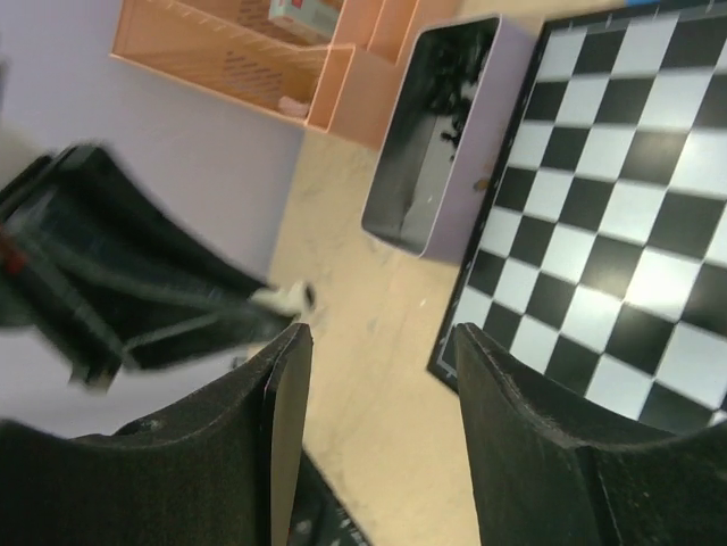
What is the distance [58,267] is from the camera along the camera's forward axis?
206 mm

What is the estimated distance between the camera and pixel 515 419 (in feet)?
0.252

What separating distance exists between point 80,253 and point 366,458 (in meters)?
0.353

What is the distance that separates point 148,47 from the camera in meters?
0.652

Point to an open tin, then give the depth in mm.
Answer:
(431, 149), 474 mm

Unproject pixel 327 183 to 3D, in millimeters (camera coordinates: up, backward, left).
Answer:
(119, -668, 47)

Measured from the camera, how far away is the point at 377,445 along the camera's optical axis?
1.533 feet

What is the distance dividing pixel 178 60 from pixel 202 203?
0.198 metres

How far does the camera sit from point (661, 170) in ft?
0.854

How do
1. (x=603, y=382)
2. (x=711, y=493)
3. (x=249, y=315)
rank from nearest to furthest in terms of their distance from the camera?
(x=711, y=493)
(x=249, y=315)
(x=603, y=382)

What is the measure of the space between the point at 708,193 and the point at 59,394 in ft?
2.714

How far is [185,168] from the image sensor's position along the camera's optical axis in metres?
0.738

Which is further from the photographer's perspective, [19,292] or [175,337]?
[175,337]

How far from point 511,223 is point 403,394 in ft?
0.618

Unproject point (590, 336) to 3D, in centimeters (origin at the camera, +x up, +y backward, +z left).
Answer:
(-3.7, -27.9, -13.2)

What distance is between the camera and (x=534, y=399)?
3.32 inches

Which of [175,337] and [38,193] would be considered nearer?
[38,193]

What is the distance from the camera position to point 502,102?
1.201ft
